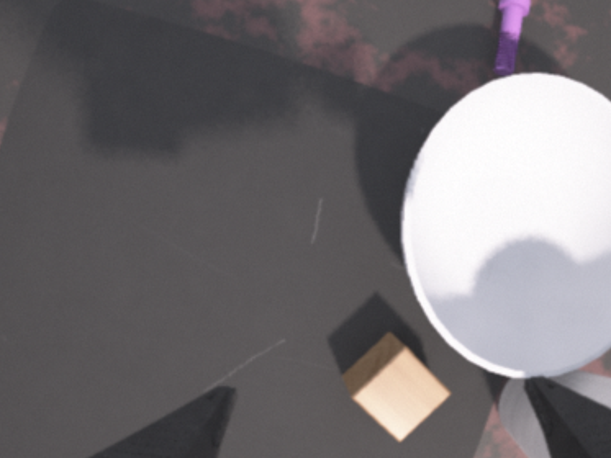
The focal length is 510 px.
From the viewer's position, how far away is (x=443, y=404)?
0.284m

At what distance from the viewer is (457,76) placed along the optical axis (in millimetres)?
281

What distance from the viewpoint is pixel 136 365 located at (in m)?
0.272

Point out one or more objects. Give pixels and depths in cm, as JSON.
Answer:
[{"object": "bolt", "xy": [510, 30], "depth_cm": 26.8}, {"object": "cube", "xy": [393, 386], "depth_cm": 24.4}, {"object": "bowl", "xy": [533, 226], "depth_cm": 28.1}]

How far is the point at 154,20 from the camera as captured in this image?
0.268 meters

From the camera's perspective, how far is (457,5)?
0.280m

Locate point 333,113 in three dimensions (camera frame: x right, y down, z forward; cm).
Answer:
(1.5, -6.3, 27.6)

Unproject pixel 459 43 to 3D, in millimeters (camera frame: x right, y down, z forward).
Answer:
(90, -111, 280)

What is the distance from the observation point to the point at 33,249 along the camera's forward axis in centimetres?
26.7

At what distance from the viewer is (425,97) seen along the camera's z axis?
0.280 m

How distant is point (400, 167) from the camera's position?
0.916 ft

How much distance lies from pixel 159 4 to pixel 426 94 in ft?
0.537
